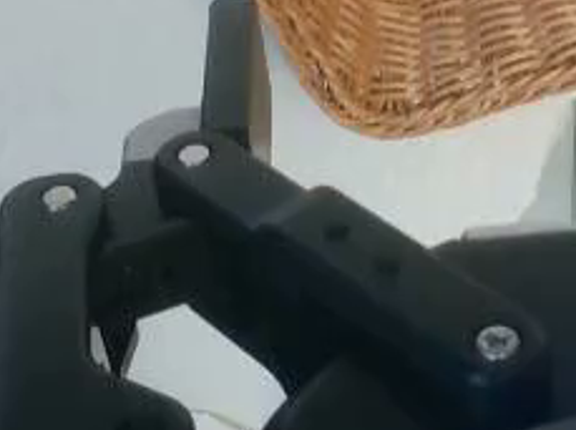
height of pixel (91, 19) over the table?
0 millimetres
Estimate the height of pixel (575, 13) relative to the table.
33 millimetres
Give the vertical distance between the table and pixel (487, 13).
24 millimetres
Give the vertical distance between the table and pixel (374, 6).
19 millimetres
